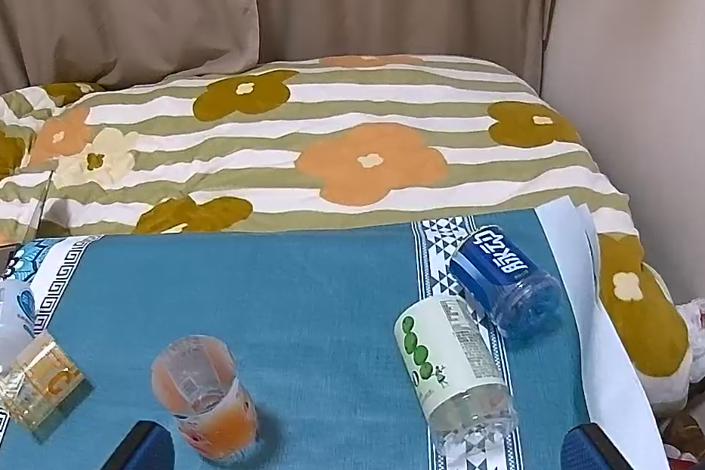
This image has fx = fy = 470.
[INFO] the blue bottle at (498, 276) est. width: 60 mm.
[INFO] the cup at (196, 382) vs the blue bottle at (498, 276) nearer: The cup.
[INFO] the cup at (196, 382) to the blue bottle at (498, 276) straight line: 244 mm.
